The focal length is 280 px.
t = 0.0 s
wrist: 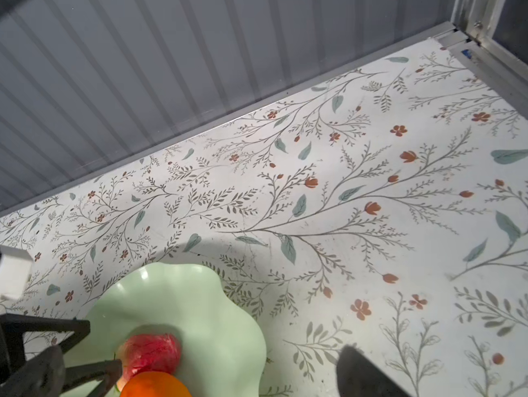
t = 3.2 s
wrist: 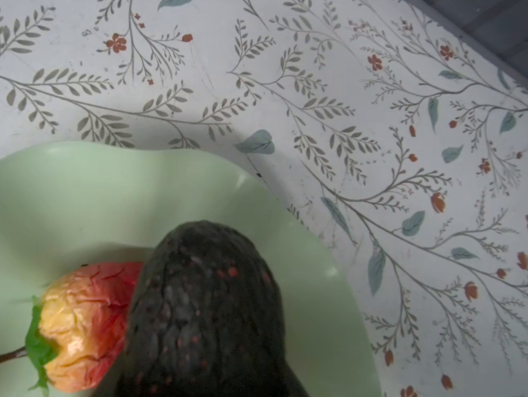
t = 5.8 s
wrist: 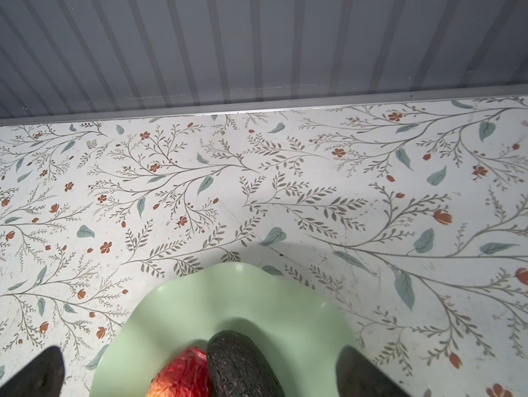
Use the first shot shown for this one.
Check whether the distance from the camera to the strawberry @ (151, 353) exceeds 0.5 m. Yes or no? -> no
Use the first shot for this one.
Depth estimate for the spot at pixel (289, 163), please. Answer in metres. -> 0.401 m
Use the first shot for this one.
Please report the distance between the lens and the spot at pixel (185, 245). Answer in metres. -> 0.369 m
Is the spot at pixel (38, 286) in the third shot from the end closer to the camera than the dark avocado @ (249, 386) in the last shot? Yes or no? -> no
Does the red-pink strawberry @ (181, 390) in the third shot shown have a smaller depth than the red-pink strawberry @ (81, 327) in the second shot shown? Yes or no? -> no
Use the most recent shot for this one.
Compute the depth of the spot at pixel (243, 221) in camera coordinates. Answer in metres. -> 0.342 m
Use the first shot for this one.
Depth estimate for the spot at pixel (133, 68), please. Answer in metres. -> 0.421 m
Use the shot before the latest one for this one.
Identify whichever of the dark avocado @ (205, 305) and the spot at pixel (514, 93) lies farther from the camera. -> the spot at pixel (514, 93)
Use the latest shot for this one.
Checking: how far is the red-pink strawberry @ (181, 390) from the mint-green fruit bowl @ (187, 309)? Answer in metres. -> 0.061 m
